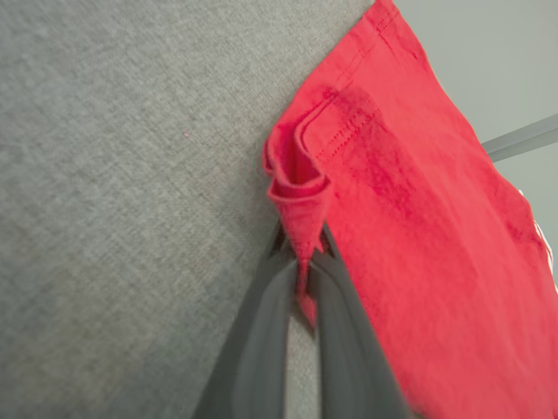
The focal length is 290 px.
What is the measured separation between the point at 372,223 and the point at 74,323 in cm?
10.5

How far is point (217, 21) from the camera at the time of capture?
0.107m

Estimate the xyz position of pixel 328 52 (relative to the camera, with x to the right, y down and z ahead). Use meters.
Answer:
(0.026, -0.082, 0.144)

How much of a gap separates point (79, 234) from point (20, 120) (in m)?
0.031

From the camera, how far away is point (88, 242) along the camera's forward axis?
0.071 m

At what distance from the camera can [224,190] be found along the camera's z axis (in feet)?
0.303

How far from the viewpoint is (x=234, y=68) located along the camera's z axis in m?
0.105

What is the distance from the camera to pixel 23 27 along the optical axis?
7.2 cm

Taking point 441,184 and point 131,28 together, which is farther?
point 441,184

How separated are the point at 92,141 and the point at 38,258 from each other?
0.031m

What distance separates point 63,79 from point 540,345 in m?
0.325

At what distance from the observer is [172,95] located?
0.090m

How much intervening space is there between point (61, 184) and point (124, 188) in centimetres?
1.4

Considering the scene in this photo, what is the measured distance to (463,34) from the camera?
1.513 ft

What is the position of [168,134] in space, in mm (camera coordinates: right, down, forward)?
(-33, -23, 86)

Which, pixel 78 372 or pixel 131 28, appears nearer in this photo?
pixel 78 372

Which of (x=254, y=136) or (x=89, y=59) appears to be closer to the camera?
(x=89, y=59)

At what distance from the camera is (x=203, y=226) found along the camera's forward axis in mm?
86

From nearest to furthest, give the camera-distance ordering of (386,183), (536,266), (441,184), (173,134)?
(173,134), (386,183), (441,184), (536,266)

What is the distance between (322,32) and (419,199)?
0.330ft

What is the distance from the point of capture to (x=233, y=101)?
0.334ft

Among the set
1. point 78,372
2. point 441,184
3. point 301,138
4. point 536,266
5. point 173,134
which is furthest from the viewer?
point 536,266

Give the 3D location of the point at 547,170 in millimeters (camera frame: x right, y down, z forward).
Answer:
(560, -81, 548)
